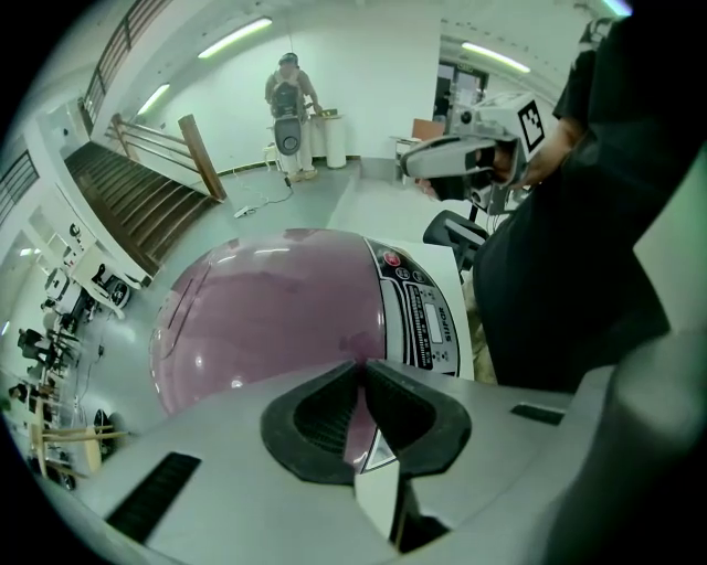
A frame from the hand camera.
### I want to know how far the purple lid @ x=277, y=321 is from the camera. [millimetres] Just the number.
122

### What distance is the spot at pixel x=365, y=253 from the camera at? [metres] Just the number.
0.160

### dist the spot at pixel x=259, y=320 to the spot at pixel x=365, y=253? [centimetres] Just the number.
11.2

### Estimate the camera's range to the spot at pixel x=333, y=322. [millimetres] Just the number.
125

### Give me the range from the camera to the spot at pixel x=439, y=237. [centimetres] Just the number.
99.8

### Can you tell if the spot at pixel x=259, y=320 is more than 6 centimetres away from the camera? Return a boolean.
true

